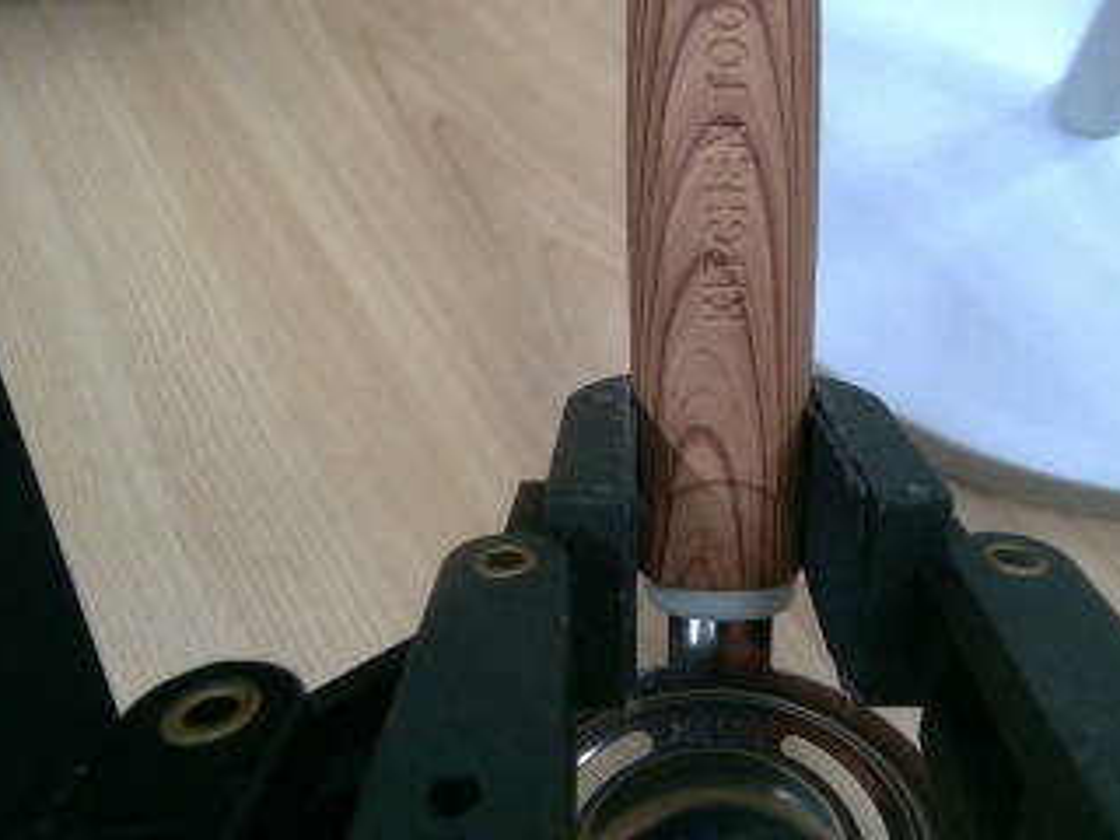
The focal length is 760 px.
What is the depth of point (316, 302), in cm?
18.9
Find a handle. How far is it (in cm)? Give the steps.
Pixel: (726, 264)
Endpoints: (631, 309), (810, 309)
Apparent span = 810 − 631 = 179 px
Real span ≈ 2.2 cm
Depth = focal length × real span ÷ apparent span = 760 × 2.2 ÷ 179 = 9.3 cm
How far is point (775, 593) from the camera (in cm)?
9.4
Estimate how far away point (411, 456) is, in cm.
16.8
